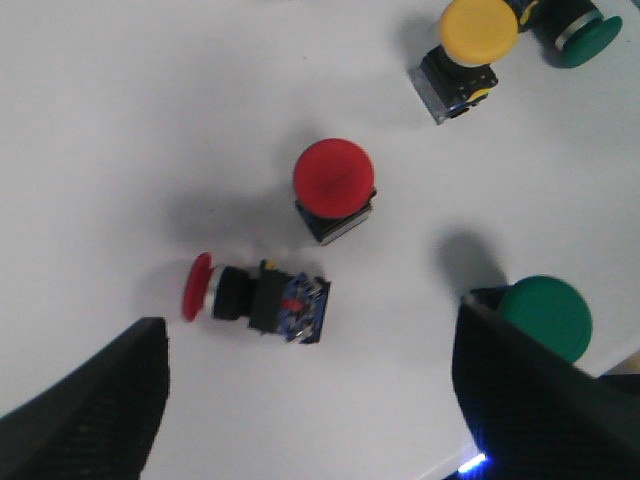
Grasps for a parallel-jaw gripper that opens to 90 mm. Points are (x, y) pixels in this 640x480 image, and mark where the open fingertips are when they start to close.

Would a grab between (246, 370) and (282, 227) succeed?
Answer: No

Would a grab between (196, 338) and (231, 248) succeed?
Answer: Yes

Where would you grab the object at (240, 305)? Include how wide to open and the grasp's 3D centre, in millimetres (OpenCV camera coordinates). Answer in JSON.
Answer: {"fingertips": [[256, 242], [270, 365]], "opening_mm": 71, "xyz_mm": [-33, 49, 284]}

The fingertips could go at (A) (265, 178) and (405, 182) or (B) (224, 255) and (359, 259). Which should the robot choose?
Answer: A

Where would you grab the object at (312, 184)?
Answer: [[277, 200], [392, 189]]

